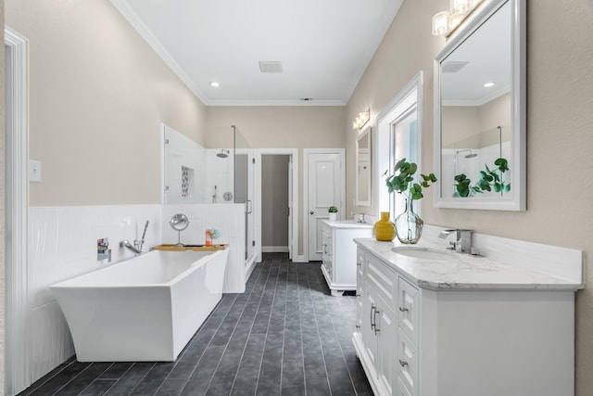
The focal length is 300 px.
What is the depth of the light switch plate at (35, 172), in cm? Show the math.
Endpoints: (35, 160), (35, 182)
True size ≈ 13.2 cm
Apparent size = 182 - 160 = 22 px
Distance from the camera = focal length * true size / apparent size = 300 * 13.2 / 22 = 180.0 cm
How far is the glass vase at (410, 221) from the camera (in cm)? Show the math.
Endpoints: (406, 199), (413, 244)
True size ≈ 28.9 cm
Apparent size = sqrt((413 - 406)^2 + (244 - 199)^2) = 46 px
Distance from the camera = focal length * true size / apparent size = 300 * 28.9 / 46 = 188.5 cm
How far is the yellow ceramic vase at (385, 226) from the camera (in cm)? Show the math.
Endpoints: (384, 211), (384, 241)
True size ≈ 21.2 cm
Apparent size = 241 - 211 = 30 px
Distance from the camera = focal length * true size / apparent size = 300 * 21.2 / 30 = 212.0 cm
